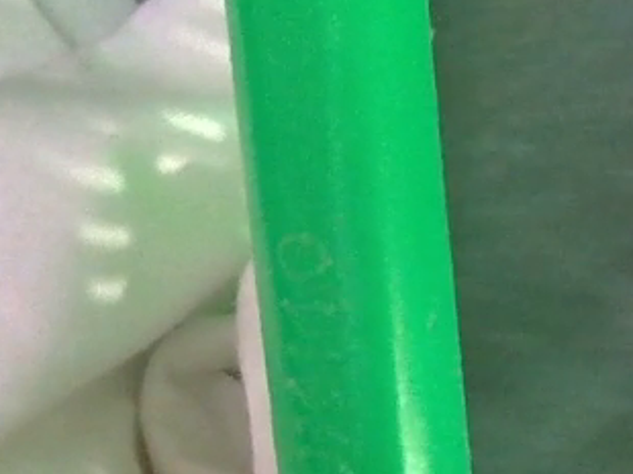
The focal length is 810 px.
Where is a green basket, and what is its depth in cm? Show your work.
Position in the image: (335, 233)
Edge pixels: (264, 321), (453, 304)
Size in the image = √((453 − 264)² + (321 − 304)²) = 190 px
Real size ≈ 1.3 cm
Distance = focal length × real size ÷ size in the image = 810 × 1.3 ÷ 190 = 5.5 cm
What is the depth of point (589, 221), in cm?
14.6
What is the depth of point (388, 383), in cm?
5.4
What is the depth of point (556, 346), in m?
0.153
